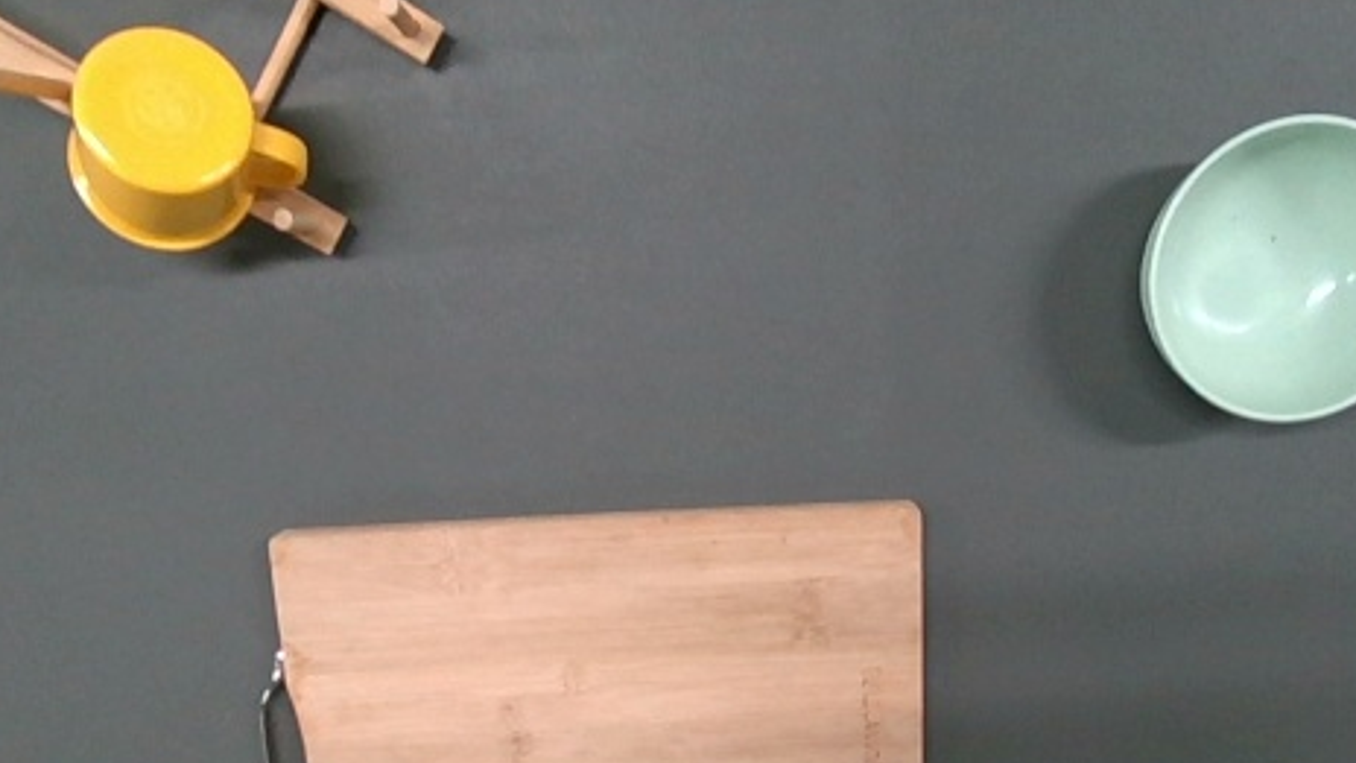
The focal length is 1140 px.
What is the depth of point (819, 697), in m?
0.589
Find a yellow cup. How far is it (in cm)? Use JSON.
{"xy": [176, 141], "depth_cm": 44.9}
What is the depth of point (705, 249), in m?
0.557
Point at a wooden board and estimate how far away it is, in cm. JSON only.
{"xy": [606, 726], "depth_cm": 59.4}
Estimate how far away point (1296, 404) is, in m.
0.530
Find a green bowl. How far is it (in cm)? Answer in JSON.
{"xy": [1296, 270], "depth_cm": 54.9}
